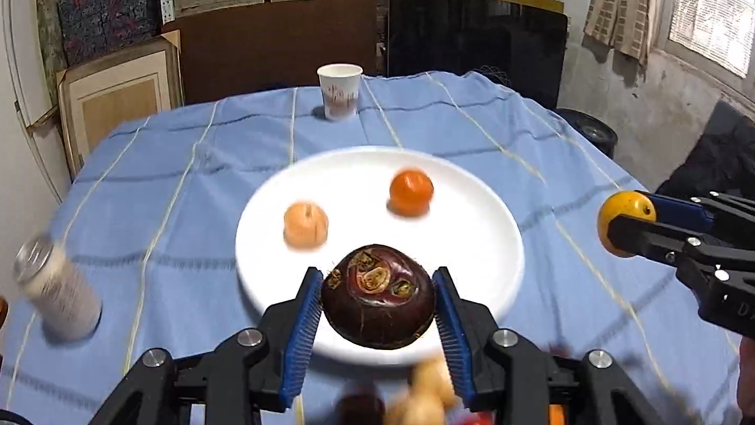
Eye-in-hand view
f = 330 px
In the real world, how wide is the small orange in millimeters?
roughly 44 millimetres

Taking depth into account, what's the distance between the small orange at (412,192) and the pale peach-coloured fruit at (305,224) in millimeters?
About 108 millimetres, straight-line.

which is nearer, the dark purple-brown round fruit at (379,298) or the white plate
The dark purple-brown round fruit sits closer.

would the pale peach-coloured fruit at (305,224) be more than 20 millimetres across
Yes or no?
Yes

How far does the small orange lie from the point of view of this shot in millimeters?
I'd estimate 320 millimetres.

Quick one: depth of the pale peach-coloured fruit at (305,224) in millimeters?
The camera is 284 millimetres from the pale peach-coloured fruit at (305,224).

